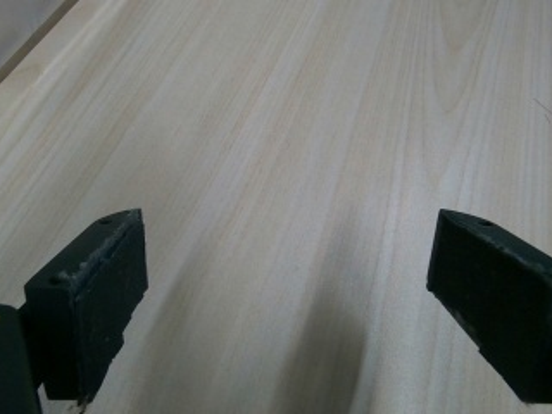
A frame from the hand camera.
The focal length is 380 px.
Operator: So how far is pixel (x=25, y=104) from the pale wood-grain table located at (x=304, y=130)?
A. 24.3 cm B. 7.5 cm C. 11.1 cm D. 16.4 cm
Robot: C. 11.1 cm
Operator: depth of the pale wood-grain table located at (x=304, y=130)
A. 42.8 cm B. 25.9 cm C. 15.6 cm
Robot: C. 15.6 cm
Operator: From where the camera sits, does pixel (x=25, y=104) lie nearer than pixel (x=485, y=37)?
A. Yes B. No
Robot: A. Yes
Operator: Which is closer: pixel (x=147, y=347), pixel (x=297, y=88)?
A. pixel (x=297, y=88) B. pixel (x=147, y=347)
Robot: B. pixel (x=147, y=347)
